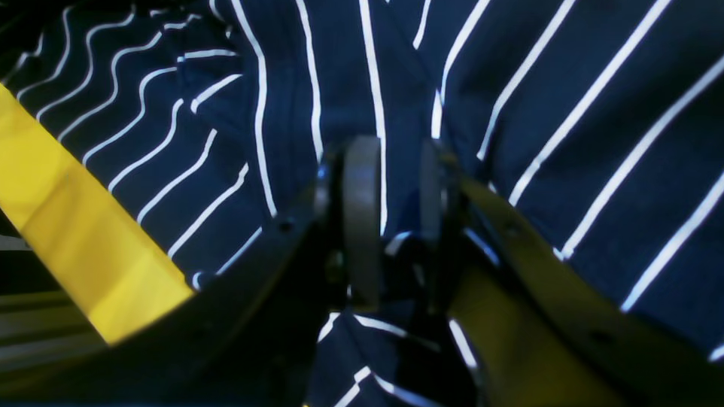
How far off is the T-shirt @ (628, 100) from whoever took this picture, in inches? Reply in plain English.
The camera sees the T-shirt @ (628, 100) at a depth of 5.2 inches.
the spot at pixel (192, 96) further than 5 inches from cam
yes
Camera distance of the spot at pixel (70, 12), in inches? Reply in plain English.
The estimated depth of the spot at pixel (70, 12) from the camera is 9.6 inches.
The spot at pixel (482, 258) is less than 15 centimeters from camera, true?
yes
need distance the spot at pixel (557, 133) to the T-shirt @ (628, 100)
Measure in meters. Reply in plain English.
The distance from the spot at pixel (557, 133) to the T-shirt @ (628, 100) is 0.025 meters.
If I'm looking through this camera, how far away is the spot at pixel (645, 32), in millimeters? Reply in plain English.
From the viewpoint of this photo, the spot at pixel (645, 32) is 128 millimeters away.
